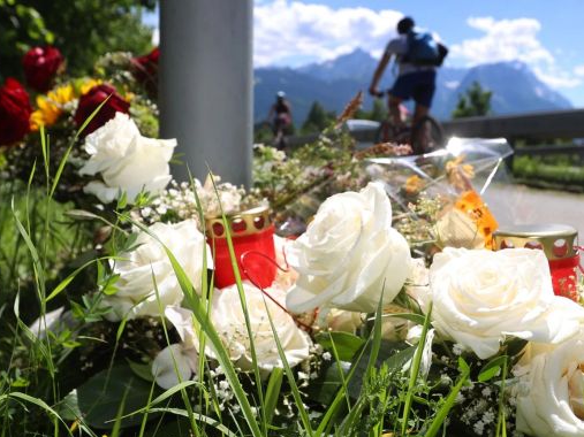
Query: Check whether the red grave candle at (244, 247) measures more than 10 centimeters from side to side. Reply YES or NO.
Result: NO
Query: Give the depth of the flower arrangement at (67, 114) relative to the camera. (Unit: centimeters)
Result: 100.1 centimeters
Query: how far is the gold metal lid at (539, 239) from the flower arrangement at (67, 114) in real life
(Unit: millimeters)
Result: 691 millimeters
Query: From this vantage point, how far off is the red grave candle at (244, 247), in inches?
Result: 25.9 inches
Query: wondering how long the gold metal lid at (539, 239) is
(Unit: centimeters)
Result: 6.6 centimeters
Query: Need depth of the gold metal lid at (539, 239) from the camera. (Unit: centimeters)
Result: 59.2 centimeters
